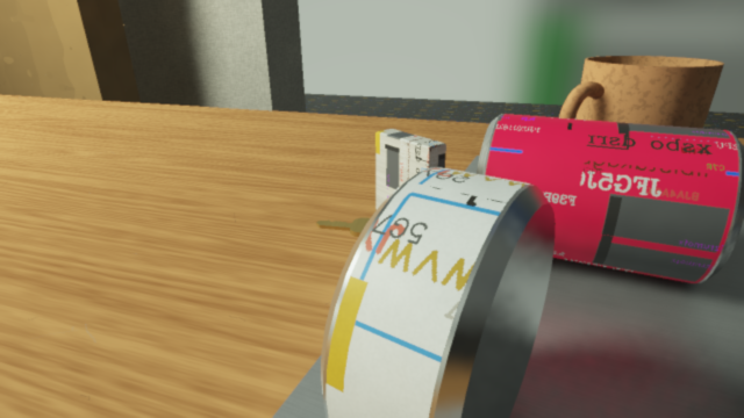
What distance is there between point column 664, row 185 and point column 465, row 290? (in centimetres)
14.9 cm
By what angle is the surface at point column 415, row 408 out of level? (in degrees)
73 degrees
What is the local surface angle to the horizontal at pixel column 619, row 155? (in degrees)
40 degrees
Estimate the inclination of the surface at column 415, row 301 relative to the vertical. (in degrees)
39 degrees
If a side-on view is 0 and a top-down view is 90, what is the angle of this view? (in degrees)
24 degrees
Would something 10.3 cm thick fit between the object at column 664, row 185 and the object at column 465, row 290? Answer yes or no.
no
